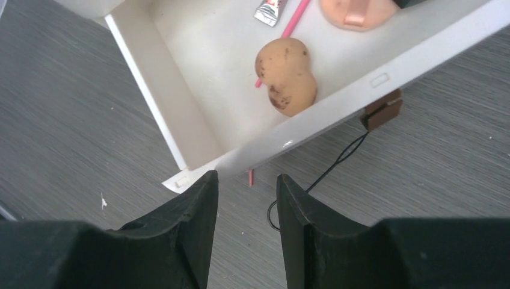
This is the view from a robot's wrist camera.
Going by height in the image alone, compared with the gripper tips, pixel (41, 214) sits lower.
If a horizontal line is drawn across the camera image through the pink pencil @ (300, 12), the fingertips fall below it.
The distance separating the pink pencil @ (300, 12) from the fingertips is 137 mm.
